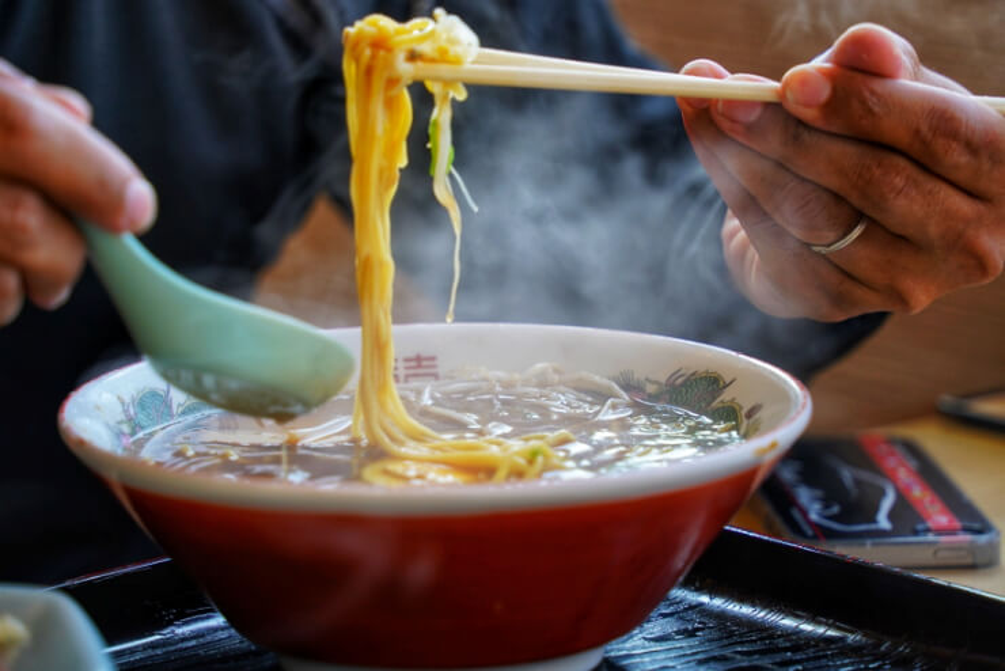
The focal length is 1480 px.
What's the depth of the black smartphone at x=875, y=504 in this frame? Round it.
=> That's 58 cm.
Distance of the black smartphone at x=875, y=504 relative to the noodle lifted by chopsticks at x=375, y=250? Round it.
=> Close to 24 cm.
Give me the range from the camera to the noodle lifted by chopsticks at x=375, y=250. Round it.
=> Depth: 45 cm.
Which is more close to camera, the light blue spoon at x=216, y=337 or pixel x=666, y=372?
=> The light blue spoon at x=216, y=337, I think.
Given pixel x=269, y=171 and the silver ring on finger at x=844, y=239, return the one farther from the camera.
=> Pixel x=269, y=171 lies farther out.
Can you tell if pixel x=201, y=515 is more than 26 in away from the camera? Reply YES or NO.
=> NO.
